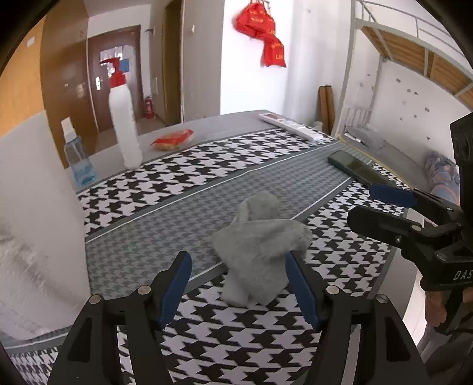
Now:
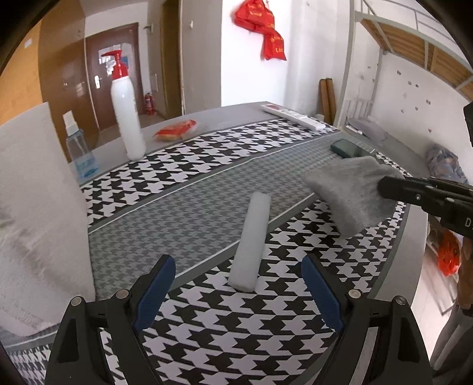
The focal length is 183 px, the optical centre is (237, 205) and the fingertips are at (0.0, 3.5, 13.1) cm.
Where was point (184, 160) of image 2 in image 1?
[180, 171]
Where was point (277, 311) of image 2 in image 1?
[267, 325]
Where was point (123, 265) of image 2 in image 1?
[119, 277]
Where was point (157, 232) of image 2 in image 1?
[152, 245]
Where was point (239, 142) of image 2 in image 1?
[235, 154]
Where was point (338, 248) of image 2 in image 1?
[330, 263]
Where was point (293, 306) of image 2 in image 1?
[284, 321]
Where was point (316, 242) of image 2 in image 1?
[309, 258]
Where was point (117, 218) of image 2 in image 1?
[113, 229]
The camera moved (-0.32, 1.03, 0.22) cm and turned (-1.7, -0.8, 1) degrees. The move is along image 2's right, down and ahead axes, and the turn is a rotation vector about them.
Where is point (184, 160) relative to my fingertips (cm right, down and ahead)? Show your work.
Match in image 1: (180, 171)
Lens distortion: small
Corrected for the turn = (180, 171) rotated by (1.7, 0.8, -1) degrees = (182, 166)
Parallax in y = 166 − 160 = 6 px, too small to triangulate
Depth ≈ 26.8 cm
Right of the camera ≈ -8.3 cm
Down from the camera ≈ -7.1 cm
Offset = (right, down, depth) − fingertips = (-8.3, -7.1, 26.8) − (0.0, 3.5, 13.1) = (-8.3, -10.6, 13.7) cm
Would closing now pinch that exact spot? no
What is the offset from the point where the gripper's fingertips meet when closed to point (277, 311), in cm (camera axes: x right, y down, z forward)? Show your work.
Match in image 1: (267, 325)
Lens distortion: too large to triangulate
Depth ≈ 12.2 cm
Right of the camera ≈ 3.1 cm
Down from the camera ≈ 8.2 cm
Offset = (right, down, depth) − fingertips = (3.1, 8.2, 12.2) − (0.0, 3.5, 13.1) = (3.1, 4.7, -0.9) cm
Would closing now pinch that exact spot? no
